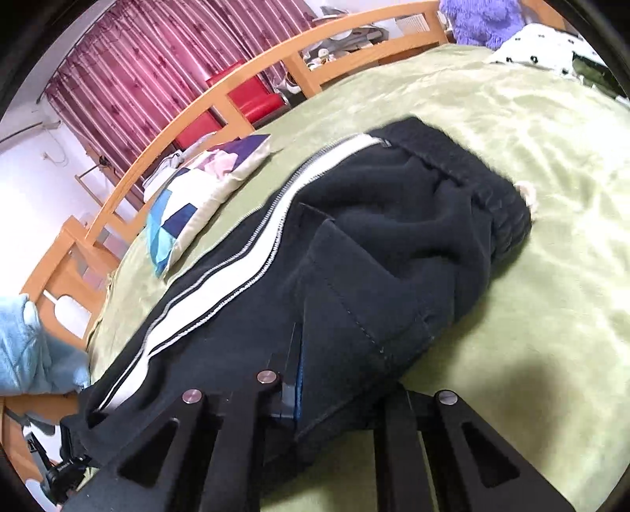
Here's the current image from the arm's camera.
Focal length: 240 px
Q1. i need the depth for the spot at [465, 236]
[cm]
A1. ~10.5 centimetres

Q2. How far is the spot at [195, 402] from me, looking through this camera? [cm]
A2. ~6.2 centimetres

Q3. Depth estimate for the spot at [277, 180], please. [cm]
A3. ~38.5 centimetres

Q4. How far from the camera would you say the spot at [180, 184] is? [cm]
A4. ~41.7 centimetres

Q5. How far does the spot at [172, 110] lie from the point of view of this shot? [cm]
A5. ~144.3 centimetres

